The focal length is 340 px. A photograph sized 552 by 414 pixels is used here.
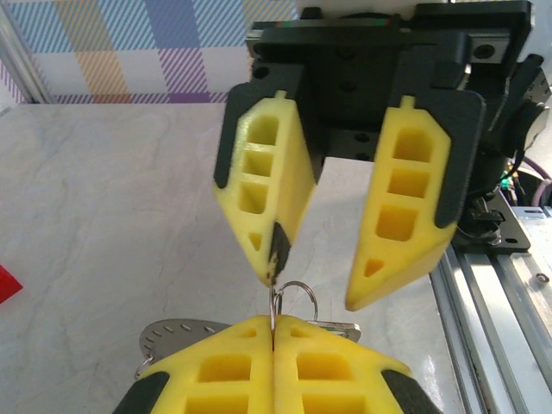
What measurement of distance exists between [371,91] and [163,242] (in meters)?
0.299

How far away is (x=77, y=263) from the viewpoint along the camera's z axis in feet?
1.157

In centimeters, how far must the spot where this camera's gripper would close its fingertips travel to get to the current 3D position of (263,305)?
21.7

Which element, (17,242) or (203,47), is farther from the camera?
(203,47)

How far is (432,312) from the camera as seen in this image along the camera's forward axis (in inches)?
11.38

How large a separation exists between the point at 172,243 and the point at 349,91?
0.286m

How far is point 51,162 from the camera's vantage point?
50.4 cm

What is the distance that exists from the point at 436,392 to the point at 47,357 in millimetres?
307

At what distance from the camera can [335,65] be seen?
12.0 centimetres

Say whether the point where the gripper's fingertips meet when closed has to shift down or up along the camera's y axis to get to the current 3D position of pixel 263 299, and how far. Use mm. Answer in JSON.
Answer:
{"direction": "down", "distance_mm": 48}

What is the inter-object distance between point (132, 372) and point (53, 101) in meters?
0.710

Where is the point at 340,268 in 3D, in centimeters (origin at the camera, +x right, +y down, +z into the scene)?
(6.7, 5.9, 32.9)

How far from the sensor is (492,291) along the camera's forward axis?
0.983ft

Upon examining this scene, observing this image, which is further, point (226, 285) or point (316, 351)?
point (226, 285)

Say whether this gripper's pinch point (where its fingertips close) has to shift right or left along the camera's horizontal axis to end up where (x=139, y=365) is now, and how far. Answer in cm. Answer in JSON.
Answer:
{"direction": "left", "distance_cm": 10.6}

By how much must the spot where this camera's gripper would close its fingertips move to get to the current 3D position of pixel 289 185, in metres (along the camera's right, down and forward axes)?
(0.006, -0.043, 0.026)

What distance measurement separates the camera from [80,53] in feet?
2.205

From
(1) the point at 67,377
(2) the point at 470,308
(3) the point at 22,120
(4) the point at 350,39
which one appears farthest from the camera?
(3) the point at 22,120

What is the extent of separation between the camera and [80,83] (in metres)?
0.714

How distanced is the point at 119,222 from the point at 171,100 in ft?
1.323

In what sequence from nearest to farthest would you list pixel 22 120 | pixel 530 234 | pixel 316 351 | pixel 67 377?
pixel 316 351 < pixel 67 377 < pixel 530 234 < pixel 22 120

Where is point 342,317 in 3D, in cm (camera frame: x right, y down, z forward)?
(6.2, 9.4, 29.0)

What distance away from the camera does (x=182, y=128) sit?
1.830ft

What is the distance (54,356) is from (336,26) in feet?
1.048

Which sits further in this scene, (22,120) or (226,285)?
(22,120)

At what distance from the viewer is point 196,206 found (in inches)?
16.15

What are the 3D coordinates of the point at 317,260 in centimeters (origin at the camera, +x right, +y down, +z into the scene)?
(4.7, 5.2, 33.8)
